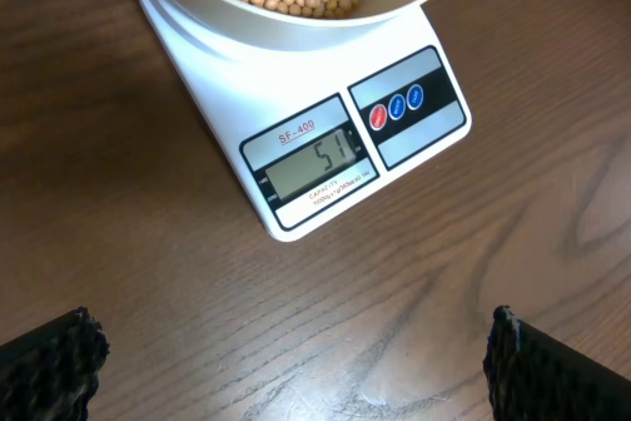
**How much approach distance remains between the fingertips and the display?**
~14.7 centimeters

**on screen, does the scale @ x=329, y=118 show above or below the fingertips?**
Above

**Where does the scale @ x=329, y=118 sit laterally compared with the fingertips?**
1.8 centimeters right

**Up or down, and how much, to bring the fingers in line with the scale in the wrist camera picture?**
1.0 centimeters up

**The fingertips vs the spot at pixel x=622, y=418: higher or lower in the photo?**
Higher

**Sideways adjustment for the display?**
1.7 centimeters right

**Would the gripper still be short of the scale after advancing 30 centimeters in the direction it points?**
No

